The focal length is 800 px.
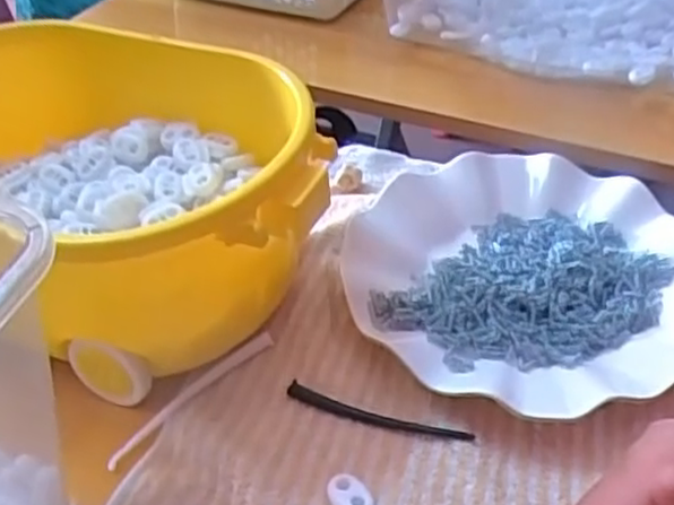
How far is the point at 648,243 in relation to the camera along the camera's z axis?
42.1 cm

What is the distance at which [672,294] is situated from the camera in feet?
1.279

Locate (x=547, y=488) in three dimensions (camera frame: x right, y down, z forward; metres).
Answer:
(0.085, 0.095, 0.322)

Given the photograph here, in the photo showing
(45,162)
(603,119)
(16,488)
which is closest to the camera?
(16,488)

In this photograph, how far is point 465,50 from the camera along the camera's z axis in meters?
0.611

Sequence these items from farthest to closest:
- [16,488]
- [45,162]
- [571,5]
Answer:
1. [571,5]
2. [45,162]
3. [16,488]

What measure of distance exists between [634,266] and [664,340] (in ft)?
0.177

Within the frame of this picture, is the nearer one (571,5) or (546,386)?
(546,386)

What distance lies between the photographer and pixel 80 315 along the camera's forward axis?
0.330 meters

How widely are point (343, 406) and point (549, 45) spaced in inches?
13.96

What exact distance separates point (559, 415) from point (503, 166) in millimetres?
189

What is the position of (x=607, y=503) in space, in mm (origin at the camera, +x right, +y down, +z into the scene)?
(84, 77, 245)

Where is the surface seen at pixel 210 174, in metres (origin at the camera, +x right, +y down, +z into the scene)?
(-0.064, -0.039, 0.403)

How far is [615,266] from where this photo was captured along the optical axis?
0.409 metres

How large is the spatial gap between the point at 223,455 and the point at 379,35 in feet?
1.377

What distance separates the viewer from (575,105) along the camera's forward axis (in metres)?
0.573

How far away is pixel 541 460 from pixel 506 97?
13.15 inches

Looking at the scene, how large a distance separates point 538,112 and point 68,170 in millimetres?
334

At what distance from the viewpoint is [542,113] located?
0.581 metres

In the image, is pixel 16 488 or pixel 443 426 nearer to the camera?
pixel 16 488

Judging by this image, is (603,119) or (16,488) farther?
(603,119)

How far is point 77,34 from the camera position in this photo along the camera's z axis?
435 mm

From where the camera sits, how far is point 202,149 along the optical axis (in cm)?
42.3
